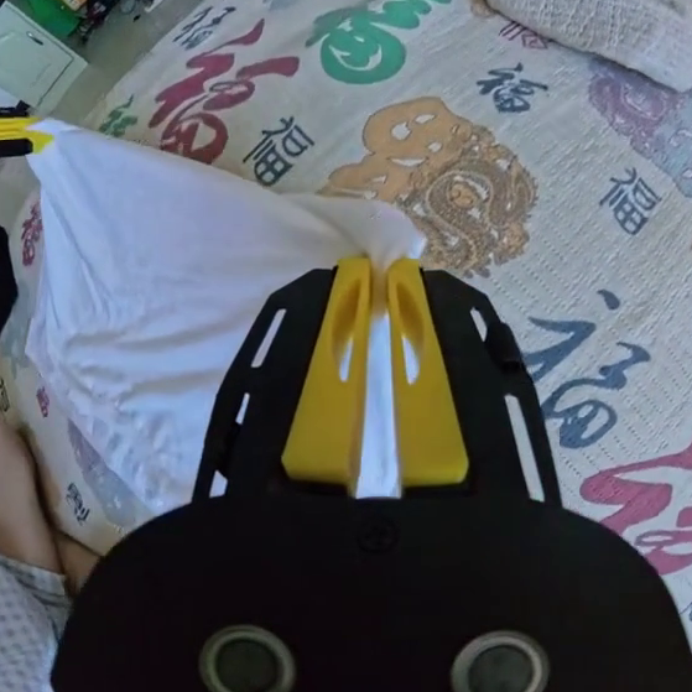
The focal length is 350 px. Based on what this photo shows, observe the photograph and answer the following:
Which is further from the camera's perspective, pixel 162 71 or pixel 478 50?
pixel 162 71

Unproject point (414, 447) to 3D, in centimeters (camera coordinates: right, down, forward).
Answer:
(1.3, 2.0, 6.8)

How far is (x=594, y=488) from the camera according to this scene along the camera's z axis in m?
0.227

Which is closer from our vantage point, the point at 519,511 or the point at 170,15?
the point at 519,511

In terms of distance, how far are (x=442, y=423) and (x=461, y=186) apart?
0.818 feet

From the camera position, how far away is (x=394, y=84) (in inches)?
10.68

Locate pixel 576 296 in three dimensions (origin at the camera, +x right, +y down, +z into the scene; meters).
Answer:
(0.179, -0.031, 0.231)

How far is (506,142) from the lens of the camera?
24.2cm

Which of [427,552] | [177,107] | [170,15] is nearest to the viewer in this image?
[427,552]

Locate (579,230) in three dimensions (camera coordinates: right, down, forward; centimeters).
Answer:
(19.0, -8.6, 22.8)

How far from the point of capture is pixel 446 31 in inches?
9.97

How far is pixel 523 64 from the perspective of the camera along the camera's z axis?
0.230m

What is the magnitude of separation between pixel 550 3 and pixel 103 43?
2.266 meters

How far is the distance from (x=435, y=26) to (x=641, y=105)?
23.8 cm

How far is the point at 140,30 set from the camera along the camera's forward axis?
1064 mm

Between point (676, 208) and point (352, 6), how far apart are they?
1.380ft

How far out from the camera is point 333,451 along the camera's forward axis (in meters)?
0.068

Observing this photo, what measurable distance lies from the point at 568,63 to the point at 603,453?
14.39 inches

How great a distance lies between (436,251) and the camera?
0.262 m

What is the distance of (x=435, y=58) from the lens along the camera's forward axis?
0.848ft

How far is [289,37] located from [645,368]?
51.3cm

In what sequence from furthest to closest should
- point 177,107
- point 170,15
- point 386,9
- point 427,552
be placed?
point 170,15 > point 177,107 > point 386,9 > point 427,552
